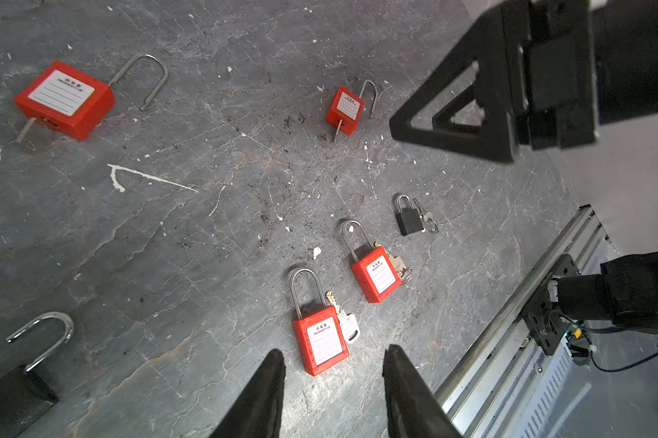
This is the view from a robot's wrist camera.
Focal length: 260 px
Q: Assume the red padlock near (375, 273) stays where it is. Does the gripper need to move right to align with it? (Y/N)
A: Y.
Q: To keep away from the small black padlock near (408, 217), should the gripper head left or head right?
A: Left.
